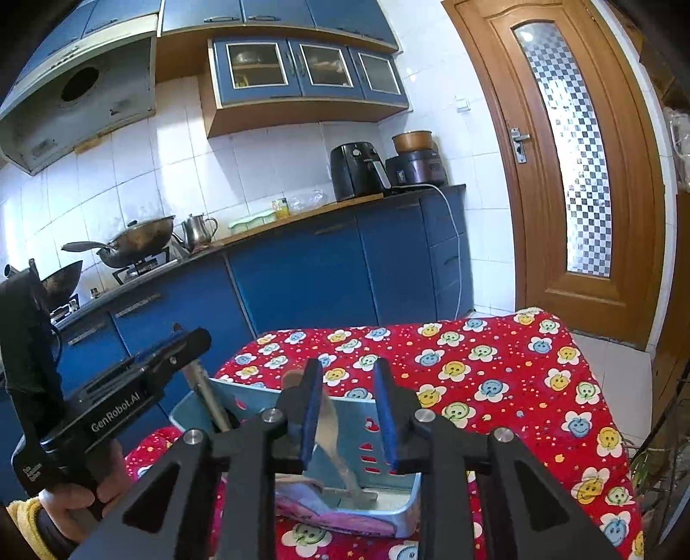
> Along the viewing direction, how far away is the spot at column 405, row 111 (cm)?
Seen from the camera, the spot at column 405, row 111 lies at a depth of 129.0 centimeters.
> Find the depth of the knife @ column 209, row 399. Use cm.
The range from the camera to the knife @ column 209, row 399 is 19.8 centimeters.
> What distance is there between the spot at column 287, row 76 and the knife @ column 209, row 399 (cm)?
In the real scene, the spot at column 287, row 76 and the knife @ column 209, row 399 are separated by 122.3 centimeters, point to point.
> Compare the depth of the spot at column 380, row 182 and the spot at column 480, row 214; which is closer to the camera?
For the spot at column 380, row 182 versus the spot at column 480, row 214, closer to the camera is the spot at column 380, row 182.
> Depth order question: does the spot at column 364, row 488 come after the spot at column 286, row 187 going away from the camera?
No.
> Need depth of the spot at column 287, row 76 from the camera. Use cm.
From the viewpoint of this photo, the spot at column 287, row 76 is 81.7 centimeters away.
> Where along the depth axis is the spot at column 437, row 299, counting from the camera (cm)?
The depth at the spot at column 437, row 299 is 127.6 centimeters.
